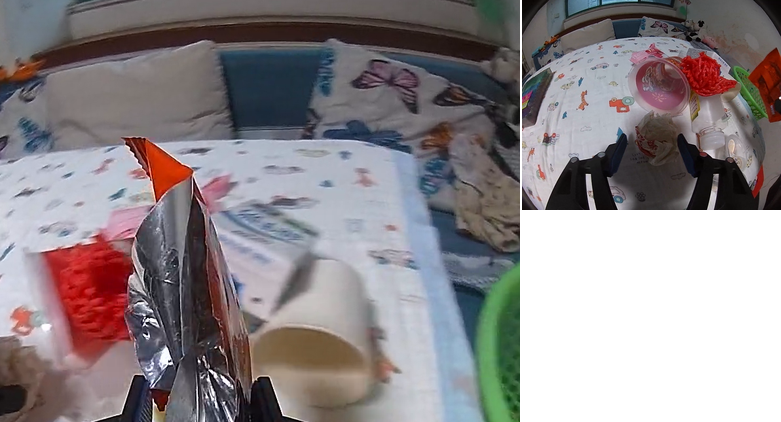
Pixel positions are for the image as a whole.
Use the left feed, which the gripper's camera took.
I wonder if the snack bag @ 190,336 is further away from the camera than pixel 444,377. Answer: Nope.
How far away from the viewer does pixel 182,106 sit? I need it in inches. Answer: 47.3 in.
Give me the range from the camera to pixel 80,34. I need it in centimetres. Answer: 188.2 cm.
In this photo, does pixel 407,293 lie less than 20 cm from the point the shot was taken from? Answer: Nope.
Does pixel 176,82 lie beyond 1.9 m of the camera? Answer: Nope.
